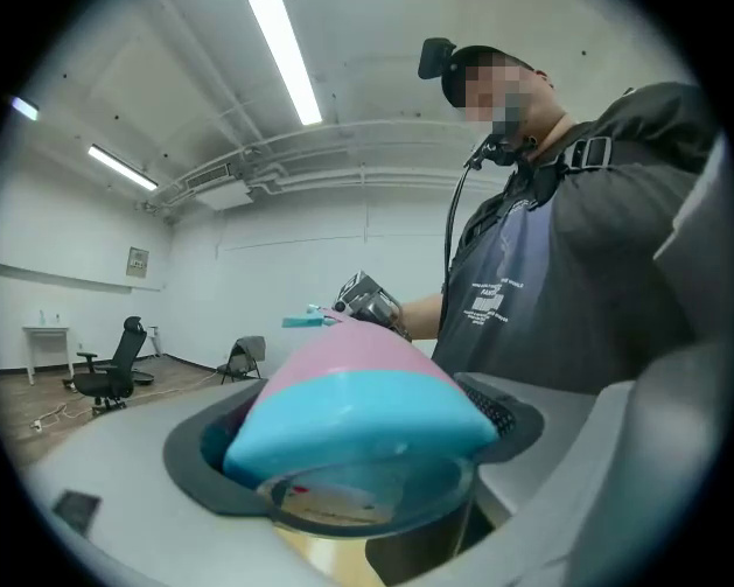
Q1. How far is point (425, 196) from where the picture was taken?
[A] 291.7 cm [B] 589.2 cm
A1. A

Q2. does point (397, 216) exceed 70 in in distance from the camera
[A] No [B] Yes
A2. B

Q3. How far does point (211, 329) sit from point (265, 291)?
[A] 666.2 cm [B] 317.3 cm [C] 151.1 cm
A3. C

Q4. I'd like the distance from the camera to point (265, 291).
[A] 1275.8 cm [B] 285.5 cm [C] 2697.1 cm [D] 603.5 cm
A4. B

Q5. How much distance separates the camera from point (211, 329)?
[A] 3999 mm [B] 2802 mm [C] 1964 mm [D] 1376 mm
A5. B

